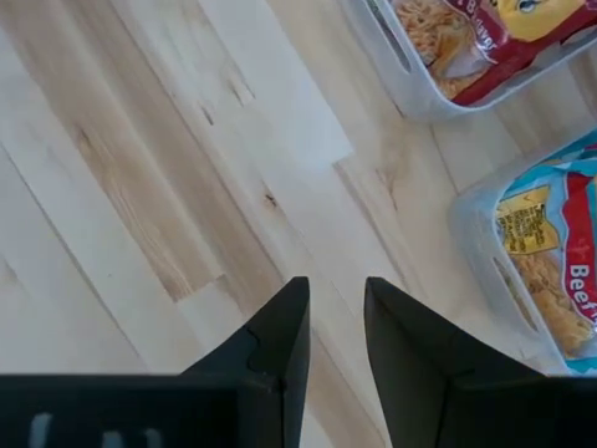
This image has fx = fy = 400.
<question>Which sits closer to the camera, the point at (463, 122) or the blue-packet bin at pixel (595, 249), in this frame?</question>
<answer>The blue-packet bin at pixel (595, 249)</answer>
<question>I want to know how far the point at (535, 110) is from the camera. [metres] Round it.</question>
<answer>0.31 m</answer>
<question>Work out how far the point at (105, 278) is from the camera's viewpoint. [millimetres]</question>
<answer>297 mm</answer>
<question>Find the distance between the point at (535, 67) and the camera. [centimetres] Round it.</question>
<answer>23 cm</answer>
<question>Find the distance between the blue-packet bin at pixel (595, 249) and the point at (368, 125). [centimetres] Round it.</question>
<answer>17 cm</answer>
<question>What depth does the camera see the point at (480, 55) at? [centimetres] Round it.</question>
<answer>23 cm</answer>
